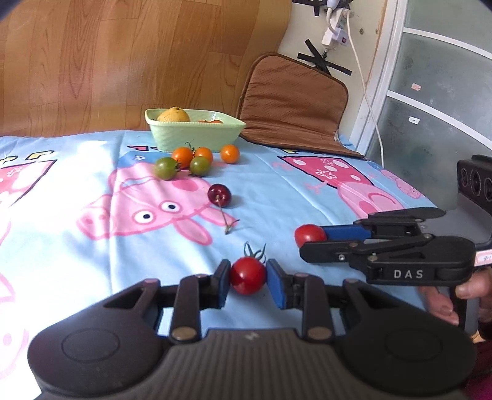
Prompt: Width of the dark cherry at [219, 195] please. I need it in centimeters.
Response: 3

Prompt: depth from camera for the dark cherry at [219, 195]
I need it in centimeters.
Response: 24

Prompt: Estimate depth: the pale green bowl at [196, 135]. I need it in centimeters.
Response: 35

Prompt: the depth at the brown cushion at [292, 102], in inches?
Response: 23

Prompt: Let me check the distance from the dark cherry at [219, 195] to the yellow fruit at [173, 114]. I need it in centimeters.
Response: 23

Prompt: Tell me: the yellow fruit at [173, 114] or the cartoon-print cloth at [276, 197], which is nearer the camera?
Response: cartoon-print cloth

